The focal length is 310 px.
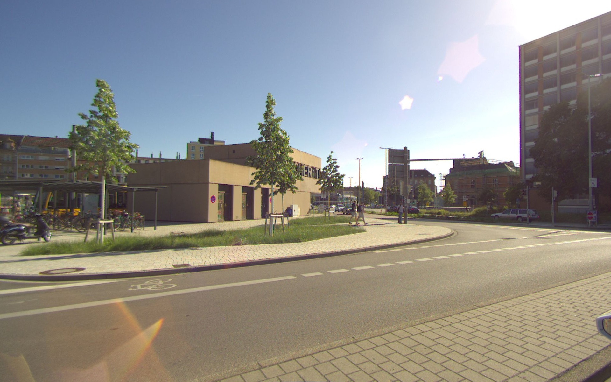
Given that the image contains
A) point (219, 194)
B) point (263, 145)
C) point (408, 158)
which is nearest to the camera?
point (263, 145)

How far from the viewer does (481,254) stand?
8844 mm

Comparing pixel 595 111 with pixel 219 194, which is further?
pixel 595 111

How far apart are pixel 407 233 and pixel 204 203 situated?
15164mm

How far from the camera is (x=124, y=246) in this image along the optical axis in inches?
413

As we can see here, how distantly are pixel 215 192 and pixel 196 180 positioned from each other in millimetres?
1625

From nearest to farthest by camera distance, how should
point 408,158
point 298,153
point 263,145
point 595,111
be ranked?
point 263,145 < point 408,158 < point 298,153 < point 595,111

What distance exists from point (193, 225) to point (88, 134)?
1020 centimetres

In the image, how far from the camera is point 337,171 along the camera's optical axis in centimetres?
2620

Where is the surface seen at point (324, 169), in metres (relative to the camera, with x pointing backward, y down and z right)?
(-25.94, -1.93, 1.39)

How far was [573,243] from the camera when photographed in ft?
36.4

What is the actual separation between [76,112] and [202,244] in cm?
619

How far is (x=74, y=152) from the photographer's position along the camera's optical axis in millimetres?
11360

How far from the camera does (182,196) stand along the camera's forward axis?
24.1 m

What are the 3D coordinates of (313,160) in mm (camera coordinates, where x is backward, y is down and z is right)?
(-41150, -4087, 721)

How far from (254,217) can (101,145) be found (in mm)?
16342

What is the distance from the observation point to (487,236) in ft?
45.6

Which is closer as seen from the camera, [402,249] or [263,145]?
[402,249]

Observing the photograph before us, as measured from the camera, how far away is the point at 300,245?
10156mm

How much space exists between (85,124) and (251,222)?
13.2 m

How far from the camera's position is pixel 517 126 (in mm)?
73745

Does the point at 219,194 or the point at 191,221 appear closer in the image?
the point at 191,221

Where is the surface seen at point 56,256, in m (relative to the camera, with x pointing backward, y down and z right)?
(-8.57, 1.67, -6.87)
